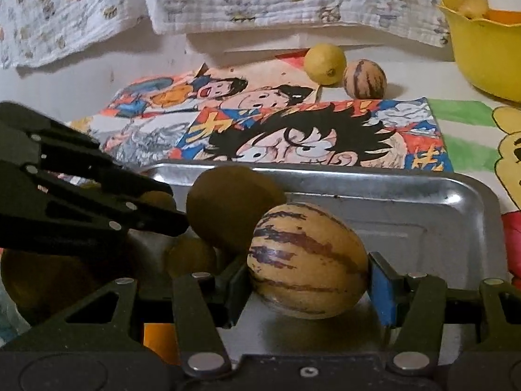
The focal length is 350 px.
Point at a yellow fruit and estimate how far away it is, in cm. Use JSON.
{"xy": [324, 63], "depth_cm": 41.5}
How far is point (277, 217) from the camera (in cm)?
12.8
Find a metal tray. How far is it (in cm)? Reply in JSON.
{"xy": [436, 224], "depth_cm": 20.0}
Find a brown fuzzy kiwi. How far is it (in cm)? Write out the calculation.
Position in the image: (228, 199)
Edge pixels: (203, 239), (255, 171)
Size in pixels = √((255 - 203)² + (239 - 171)²) = 86 px
Physical size ≈ 4.9 cm
Distance from the camera = focal length · physical size / size in pixels = 350 · 4.9 / 86 = 19.9 cm
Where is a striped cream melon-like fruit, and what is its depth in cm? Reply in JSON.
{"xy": [306, 262], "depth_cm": 11.5}
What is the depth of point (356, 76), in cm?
36.9
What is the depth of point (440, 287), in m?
0.086
